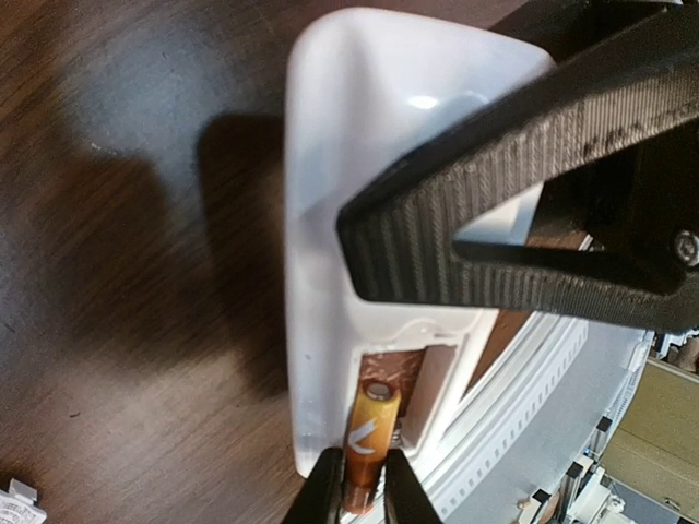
Measure how much further back point (282, 52) is relative to point (141, 47). (Unit: centimetres)
2.4cm
How much is the distance from point (282, 52) to point (305, 12), in centimetres?
1.8cm
How far from the camera would you say point (111, 493) is?
A: 10.4cm
B: 5.9cm
C: 1.9cm
D: 3.4cm
A
Using depth, how far is point (301, 429) from point (243, 110)?
A: 6.0cm
B: 9.3cm
B
